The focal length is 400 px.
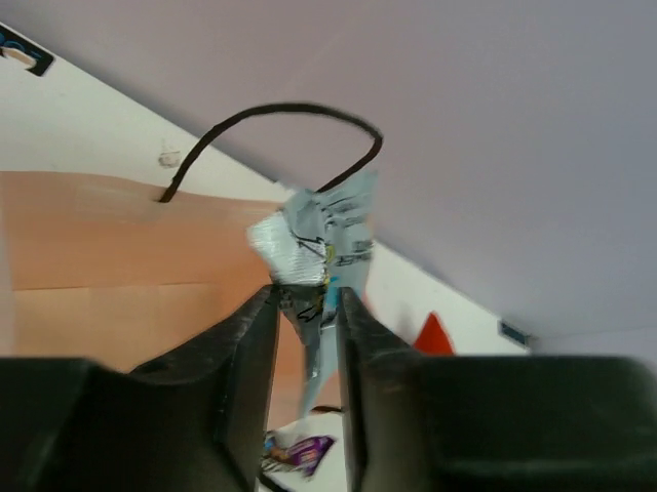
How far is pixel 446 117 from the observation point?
0.440 meters

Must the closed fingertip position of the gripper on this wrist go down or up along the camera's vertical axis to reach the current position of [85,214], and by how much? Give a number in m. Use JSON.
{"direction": "up", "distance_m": 0.034}

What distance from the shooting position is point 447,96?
41.6 centimetres

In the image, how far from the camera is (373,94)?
0.433 meters

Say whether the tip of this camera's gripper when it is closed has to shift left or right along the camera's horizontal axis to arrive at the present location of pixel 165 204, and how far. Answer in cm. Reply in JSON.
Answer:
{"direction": "left", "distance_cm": 7.8}

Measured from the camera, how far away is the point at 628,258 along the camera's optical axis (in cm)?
59.5

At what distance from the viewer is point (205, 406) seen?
0.060 metres

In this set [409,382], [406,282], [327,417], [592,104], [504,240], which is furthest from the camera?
[406,282]

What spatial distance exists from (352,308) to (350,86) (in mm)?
367

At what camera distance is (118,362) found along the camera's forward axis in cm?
39.0

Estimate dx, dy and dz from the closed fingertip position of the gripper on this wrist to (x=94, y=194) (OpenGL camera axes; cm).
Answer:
(-10.3, 4.4, -4.3)

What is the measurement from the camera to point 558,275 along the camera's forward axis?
67.3 centimetres

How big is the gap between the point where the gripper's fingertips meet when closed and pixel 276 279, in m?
0.013

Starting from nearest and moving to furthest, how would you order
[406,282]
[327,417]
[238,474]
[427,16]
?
[238,474] → [427,16] → [327,417] → [406,282]

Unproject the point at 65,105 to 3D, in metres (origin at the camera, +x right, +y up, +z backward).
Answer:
(-0.284, 0.161, -0.443)

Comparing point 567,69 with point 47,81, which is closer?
point 567,69

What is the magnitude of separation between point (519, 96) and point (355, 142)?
0.187 m

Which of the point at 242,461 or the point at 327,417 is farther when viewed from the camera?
the point at 327,417

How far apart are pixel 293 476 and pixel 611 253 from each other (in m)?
0.548

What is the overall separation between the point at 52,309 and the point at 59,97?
23.8cm

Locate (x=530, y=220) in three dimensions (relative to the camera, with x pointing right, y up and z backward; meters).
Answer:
(0.295, 0.041, -0.563)

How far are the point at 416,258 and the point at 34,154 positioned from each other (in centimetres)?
56.7

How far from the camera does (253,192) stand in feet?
1.844

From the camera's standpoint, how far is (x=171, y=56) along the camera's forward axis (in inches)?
17.26

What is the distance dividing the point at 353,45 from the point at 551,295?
59.8 cm

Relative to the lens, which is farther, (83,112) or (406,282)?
(406,282)

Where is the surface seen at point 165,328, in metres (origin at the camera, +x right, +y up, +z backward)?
(-0.164, -0.083, -0.426)
